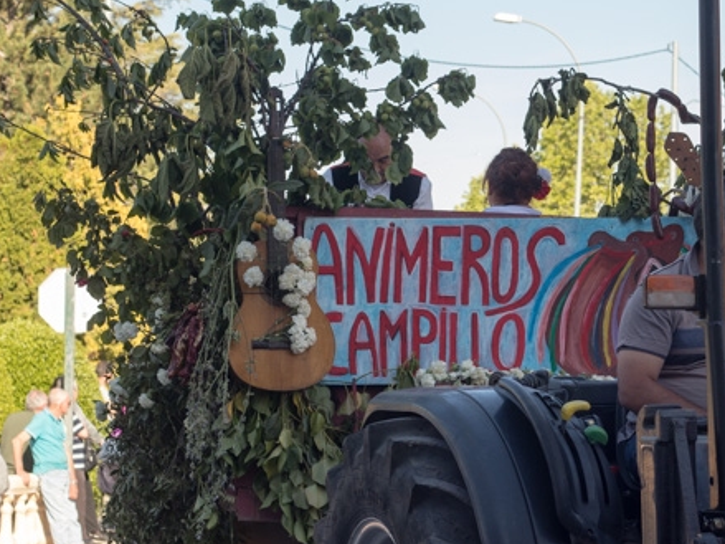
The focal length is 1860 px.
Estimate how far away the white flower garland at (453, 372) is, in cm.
657.0
